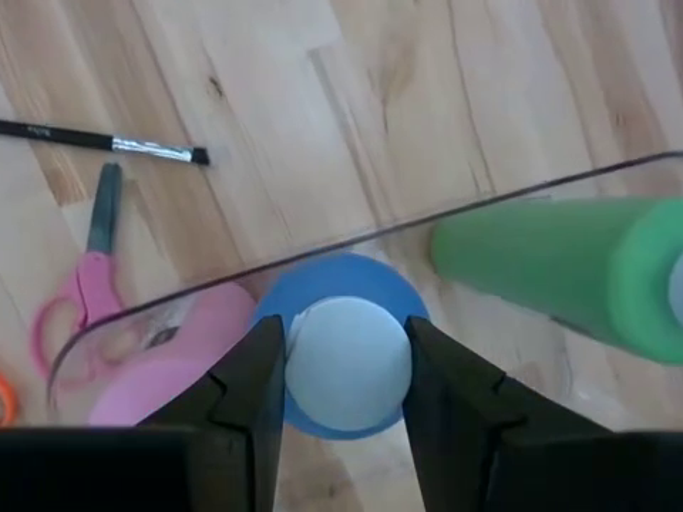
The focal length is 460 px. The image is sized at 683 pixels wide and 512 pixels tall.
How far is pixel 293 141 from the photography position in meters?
0.251

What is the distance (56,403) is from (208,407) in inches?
9.24

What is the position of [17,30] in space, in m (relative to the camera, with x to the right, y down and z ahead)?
(-0.164, -0.114, 0.218)

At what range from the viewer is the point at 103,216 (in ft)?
0.765

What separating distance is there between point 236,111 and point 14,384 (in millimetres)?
192

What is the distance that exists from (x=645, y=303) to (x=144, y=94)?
232 mm

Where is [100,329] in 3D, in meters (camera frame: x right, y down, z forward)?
(-0.132, 0.040, 0.241)

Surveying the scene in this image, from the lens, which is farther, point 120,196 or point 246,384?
point 120,196

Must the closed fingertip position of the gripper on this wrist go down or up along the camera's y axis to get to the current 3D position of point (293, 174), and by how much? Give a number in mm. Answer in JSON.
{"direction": "up", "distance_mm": 64}

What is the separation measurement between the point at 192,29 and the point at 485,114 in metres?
0.166

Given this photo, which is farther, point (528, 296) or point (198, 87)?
point (198, 87)

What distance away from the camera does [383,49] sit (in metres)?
0.254

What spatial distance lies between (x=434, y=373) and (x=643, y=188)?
10.74 inches

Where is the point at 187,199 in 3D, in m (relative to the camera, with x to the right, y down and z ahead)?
(-0.083, -0.030, 0.243)

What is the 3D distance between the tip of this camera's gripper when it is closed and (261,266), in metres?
0.152

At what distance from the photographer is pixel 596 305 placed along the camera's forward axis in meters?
0.141

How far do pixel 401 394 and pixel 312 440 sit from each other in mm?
197

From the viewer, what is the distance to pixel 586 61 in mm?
276

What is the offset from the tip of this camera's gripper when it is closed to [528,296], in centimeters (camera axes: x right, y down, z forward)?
(6.8, -0.4, 6.8)

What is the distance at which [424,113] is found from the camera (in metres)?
0.262

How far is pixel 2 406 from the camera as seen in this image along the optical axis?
23.6 cm

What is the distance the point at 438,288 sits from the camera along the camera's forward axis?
27.5 centimetres

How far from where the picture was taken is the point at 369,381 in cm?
9.3

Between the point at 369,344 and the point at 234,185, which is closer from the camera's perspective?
the point at 369,344

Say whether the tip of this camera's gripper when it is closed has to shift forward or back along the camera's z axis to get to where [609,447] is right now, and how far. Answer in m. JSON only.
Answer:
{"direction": "back", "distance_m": 0.066}

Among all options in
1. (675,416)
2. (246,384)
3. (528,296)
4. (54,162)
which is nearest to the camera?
(246,384)

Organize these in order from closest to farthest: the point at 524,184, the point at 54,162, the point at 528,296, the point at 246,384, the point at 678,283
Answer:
the point at 246,384 → the point at 678,283 → the point at 528,296 → the point at 54,162 → the point at 524,184
